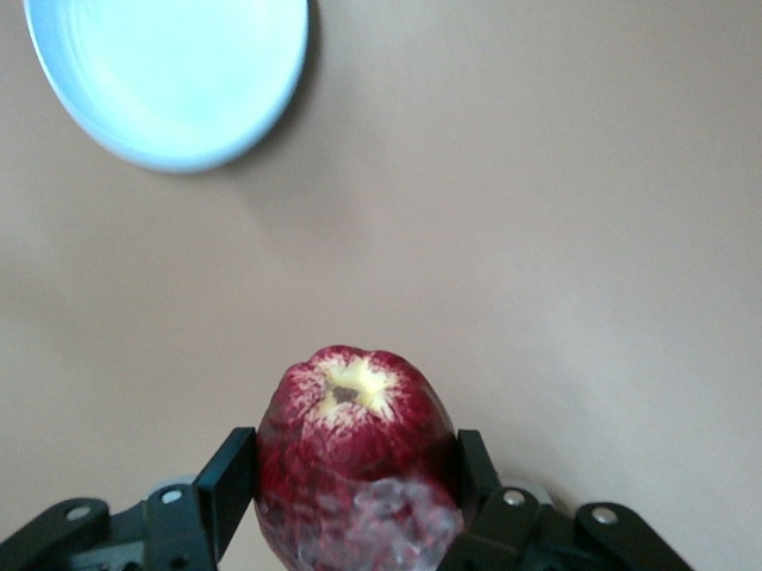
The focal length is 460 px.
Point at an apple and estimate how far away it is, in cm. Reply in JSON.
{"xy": [355, 494], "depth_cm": 12.9}
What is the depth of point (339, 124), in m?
0.332
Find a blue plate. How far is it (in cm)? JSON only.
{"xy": [175, 83], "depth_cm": 33.4}
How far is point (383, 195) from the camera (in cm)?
34.1
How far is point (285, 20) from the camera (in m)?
0.306
